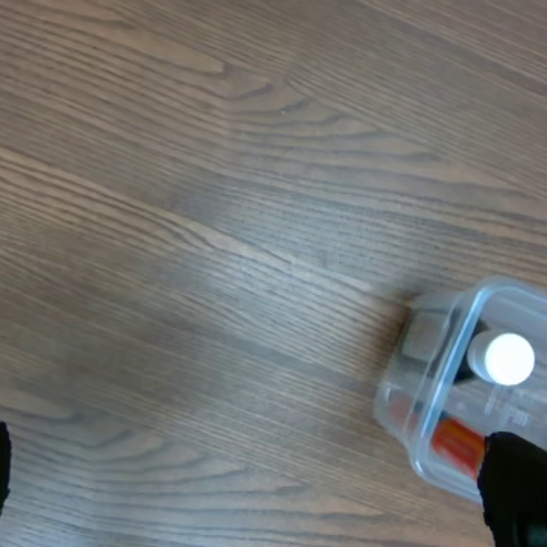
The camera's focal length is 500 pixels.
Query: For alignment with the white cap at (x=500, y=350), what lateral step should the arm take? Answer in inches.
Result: right by 5.7
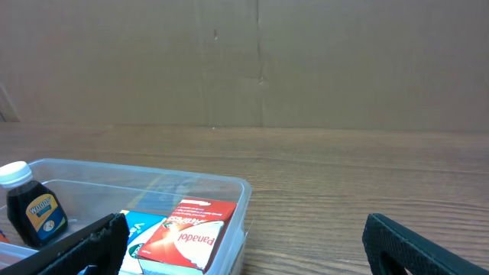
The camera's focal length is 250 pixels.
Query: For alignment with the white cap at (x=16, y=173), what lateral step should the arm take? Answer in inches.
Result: left by 10.8
